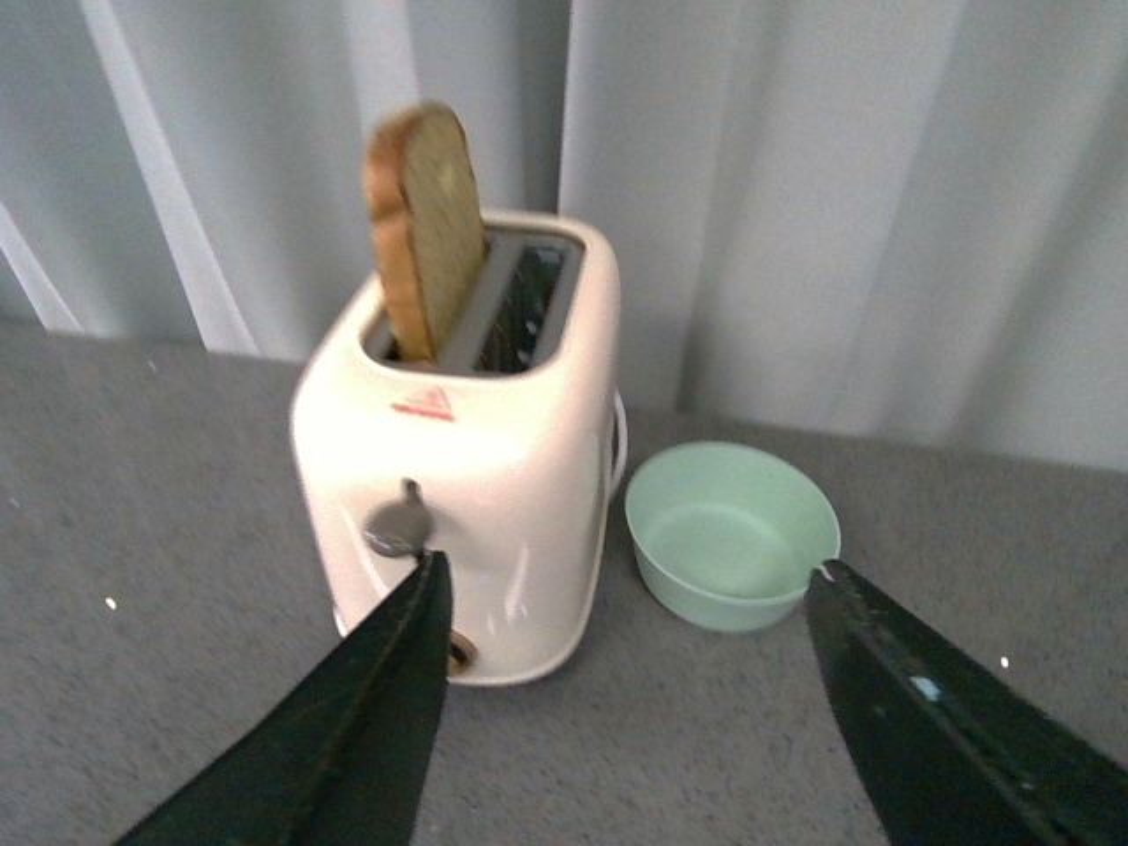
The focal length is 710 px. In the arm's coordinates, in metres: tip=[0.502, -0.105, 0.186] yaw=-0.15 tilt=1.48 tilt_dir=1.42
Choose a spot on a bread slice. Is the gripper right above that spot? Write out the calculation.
Bread slice: at (430, 219)
Spot straight below the gripper: below the image
Error right in the image ≈ -0.065 m
Error up in the image ≈ 0.238 m
Image right, in the arm's axes = (cos(yaw), sin(yaw)) = (cos(-0.15), sin(-0.15)) = (0.989, -0.149)
Image up, in the arm's axes = (-sin(yaw), cos(yaw)) = (0.149, 0.989)
Move = error right × image right + error up × image up = -0.065 × (0.989, -0.149) + 0.238 × (0.149, 0.989) = (-0.029, 0.245) m
Target = tip + move = (0.502, -0.105) + (-0.029, 0.245) = (0.473, 0.140) m
Distance to move = √((-0.029)² + 0.245²) = 0.247 m
Lined up (within 0.02 m)? 0.247 ≥ 0.02, so no
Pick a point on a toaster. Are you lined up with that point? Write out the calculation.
Toaster: at (464, 494)
Spot straight below the gripper: below the image
Error right in the image ≈ -0.037 m
Error up in the image ≈ 0.129 m
Image right, in the arm's axes = (cos(yaw), sin(yaw)) = (cos(-0.15), sin(-0.15)) = (0.989, -0.149)
Image up, in the arm's axes = (-sin(yaw), cos(yaw)) = (0.149, 0.989)
Move = error right × image right + error up × image up = -0.037 × (0.989, -0.149) + 0.129 × (0.149, 0.989) = (-0.017, 0.133) m
Target = tip + move = (0.502, -0.105) + (-0.017, 0.133) = (0.485, 0.028) m
Distance to move = √((-0.017)² + 0.133²) = 0.134 m
Lined up (within 0.02 m)? 0.134 ≥ 0.02, so no
